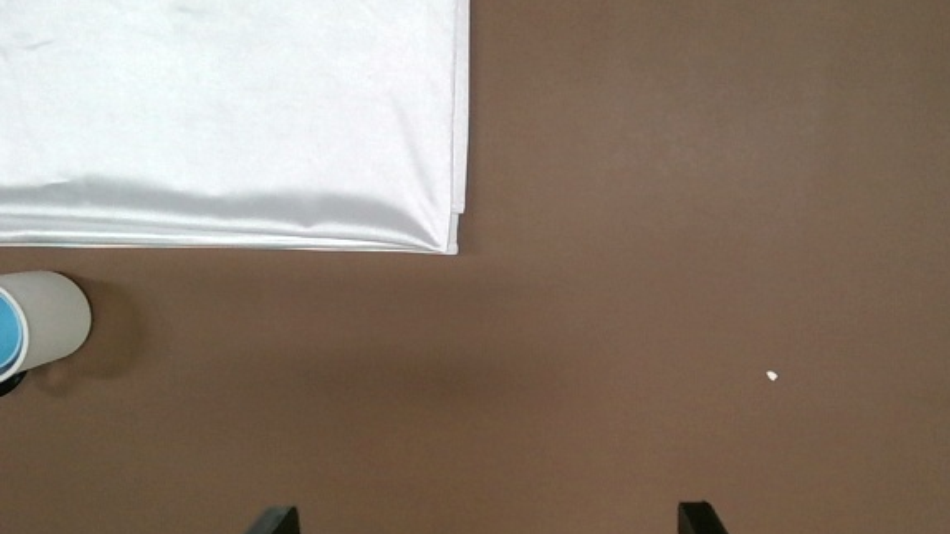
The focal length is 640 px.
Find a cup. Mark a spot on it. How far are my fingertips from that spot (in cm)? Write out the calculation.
Where the fingertips would meet: pixel (491, 513), depth ≈ 16.4 cm
Cup: pixel (45, 314), depth ≈ 55.8 cm
Forward = object depth − fingertip depth = 55.8 − 16.4 = 39.4 cm
Right of the fingertips ≈ -41.9 cm
Down from the fingertips ≈ -2.9 cm
Total distance = √(forward² + right² + down²) = √(39.4² + (-41.9)² + (-2.9)²) = 57.6 cm
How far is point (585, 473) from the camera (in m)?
0.622
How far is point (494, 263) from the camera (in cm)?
60.0
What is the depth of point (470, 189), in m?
0.592
